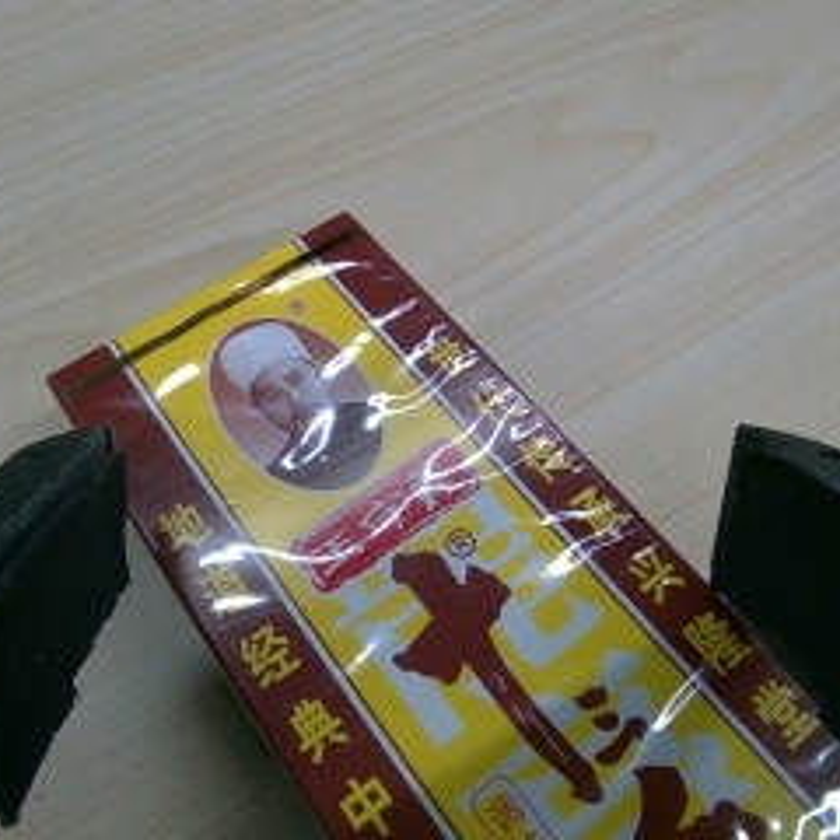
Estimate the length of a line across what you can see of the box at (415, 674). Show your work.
Real span ≈ 5.8 cm
Endpoints: (299, 782), (617, 491)
Span in the image = √((617 - 299)² + (782 - 491)²) = 431 px
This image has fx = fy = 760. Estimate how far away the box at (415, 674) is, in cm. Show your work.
Distance = focal length · real span / span in the image = 760 · 5.8 / 431 = 10.2 cm
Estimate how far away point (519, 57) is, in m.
0.190
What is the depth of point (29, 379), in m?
0.150
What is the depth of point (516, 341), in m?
0.150
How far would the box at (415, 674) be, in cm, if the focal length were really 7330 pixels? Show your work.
Distance = focal length · real span / span in the image = 7330 · 5.8 / 431 = 98.6 cm
